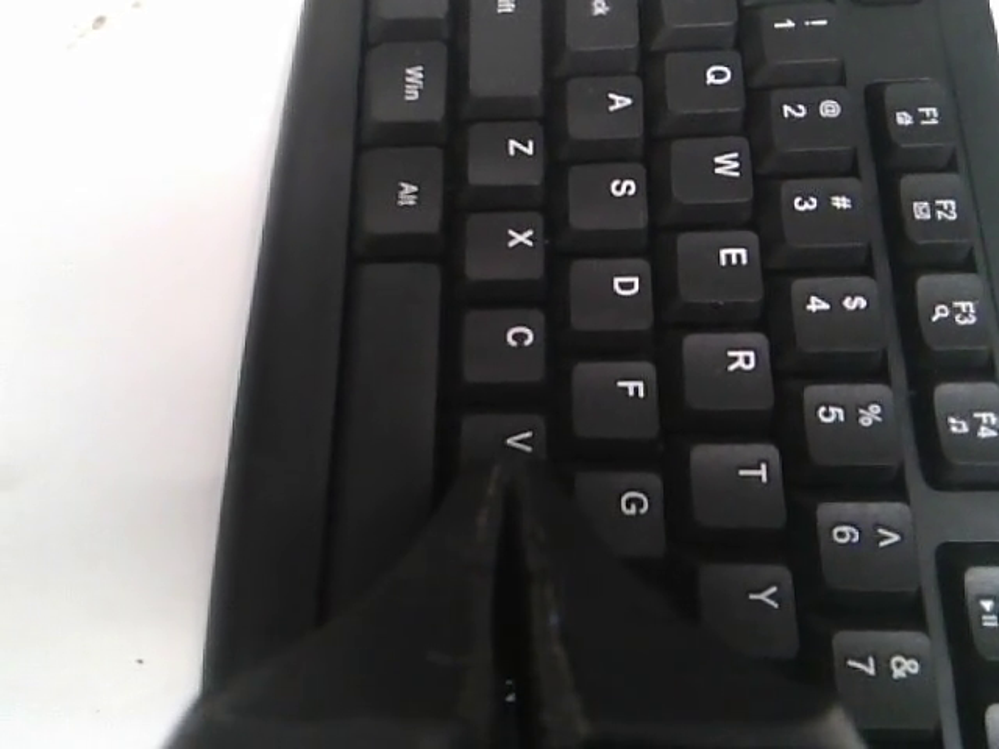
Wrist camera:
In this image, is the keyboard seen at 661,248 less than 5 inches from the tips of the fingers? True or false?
True
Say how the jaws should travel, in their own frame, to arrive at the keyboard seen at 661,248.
Right by 1.1 inches, then up by 1.6 inches, then forward by 1.4 inches
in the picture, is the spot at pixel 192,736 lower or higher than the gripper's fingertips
Lower
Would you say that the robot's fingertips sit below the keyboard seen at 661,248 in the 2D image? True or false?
True
